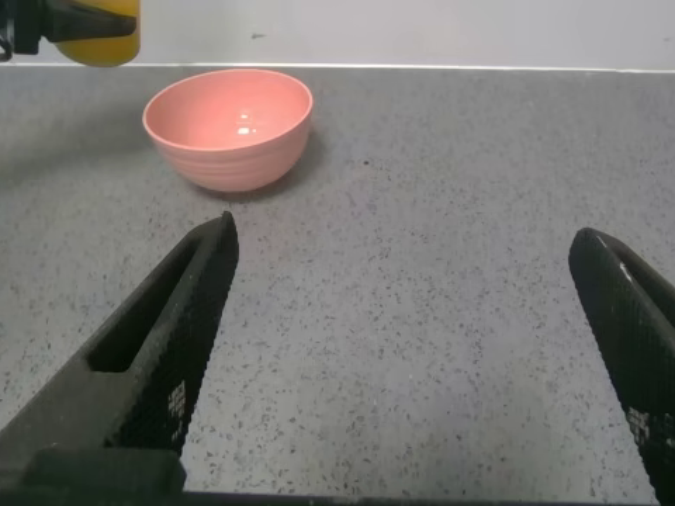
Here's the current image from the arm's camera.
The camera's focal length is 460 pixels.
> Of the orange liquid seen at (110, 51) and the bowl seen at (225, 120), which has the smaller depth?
orange liquid
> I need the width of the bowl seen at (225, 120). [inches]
5.4
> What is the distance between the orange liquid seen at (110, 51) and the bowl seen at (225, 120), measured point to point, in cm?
11.3
